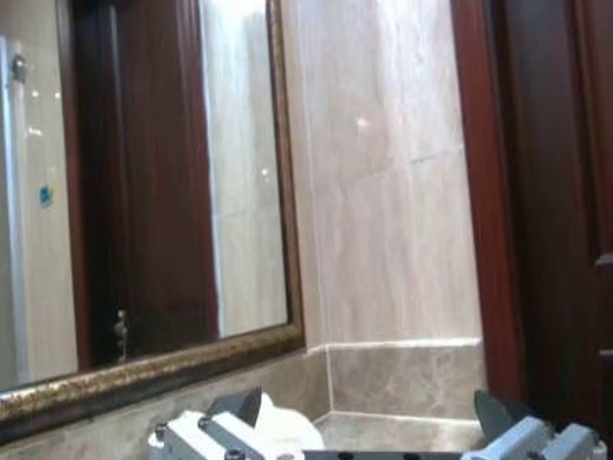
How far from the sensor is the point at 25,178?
2011 mm

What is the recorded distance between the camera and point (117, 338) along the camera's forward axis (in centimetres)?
174.2

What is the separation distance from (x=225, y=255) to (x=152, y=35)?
77.0 centimetres

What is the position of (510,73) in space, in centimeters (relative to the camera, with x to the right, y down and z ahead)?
(43.0, -24.8, 92.9)

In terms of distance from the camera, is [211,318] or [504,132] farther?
[211,318]

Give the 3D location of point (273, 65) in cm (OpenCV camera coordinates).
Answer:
(-7.1, -27.3, 102.5)

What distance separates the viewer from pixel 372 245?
1.021 meters

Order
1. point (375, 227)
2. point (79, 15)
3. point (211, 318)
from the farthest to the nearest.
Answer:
point (79, 15) > point (211, 318) > point (375, 227)

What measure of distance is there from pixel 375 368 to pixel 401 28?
56.7 centimetres

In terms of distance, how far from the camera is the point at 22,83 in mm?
2073

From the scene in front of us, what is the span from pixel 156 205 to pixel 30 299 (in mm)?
704

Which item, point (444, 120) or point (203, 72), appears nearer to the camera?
point (444, 120)

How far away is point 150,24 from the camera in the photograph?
1.694 meters

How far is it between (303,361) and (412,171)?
39.2 cm

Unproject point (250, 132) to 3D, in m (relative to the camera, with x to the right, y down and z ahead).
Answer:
(-0.150, -0.196, 1.252)

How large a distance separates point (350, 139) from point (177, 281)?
79.4 centimetres

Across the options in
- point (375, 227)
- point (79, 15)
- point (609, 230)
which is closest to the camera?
point (609, 230)

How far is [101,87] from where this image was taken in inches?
73.36

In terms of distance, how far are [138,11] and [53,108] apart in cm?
48.2

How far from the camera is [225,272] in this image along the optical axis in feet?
4.219

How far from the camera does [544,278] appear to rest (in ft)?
2.906

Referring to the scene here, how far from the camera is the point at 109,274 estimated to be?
5.829 feet

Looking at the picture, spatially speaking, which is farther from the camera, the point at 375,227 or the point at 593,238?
the point at 375,227
